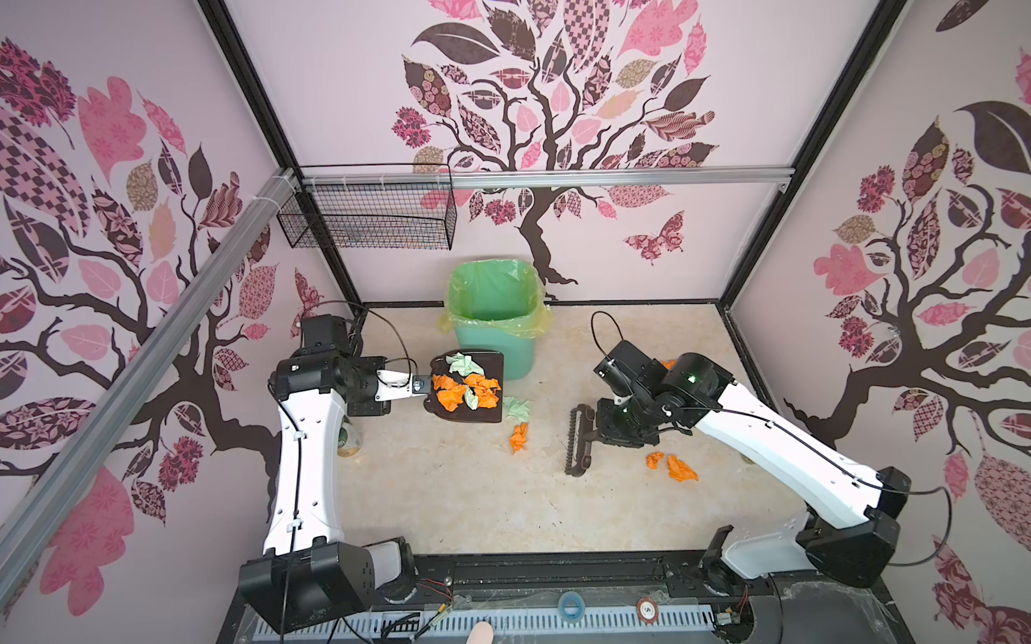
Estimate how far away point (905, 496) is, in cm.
40.8
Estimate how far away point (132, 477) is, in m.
0.557
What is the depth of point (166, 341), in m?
0.575
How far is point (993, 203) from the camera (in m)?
0.563
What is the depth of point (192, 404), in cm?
66.1
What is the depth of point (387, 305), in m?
1.262
